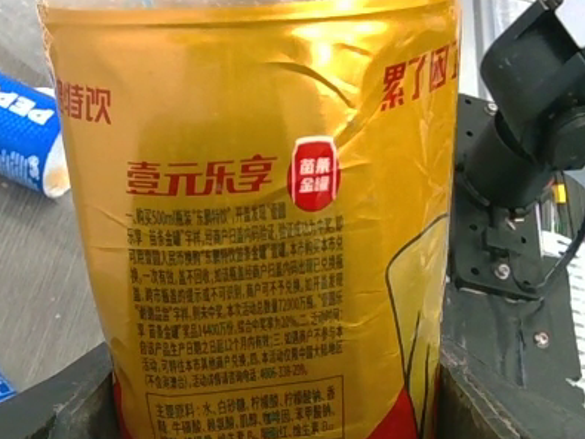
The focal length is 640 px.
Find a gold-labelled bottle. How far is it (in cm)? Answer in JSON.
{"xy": [256, 200], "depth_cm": 8.3}
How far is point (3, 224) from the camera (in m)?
0.400
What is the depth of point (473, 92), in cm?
58.5
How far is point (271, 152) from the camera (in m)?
0.080
